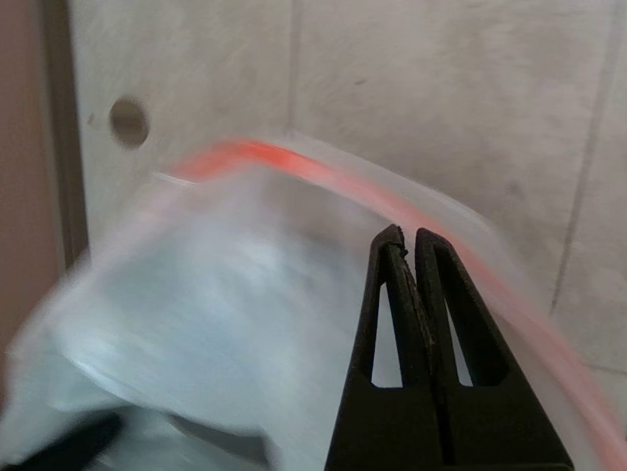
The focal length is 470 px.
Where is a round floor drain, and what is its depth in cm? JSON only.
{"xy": [126, 114], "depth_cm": 58.0}
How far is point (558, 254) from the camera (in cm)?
45.9
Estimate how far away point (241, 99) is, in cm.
52.8
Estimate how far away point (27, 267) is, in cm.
59.1
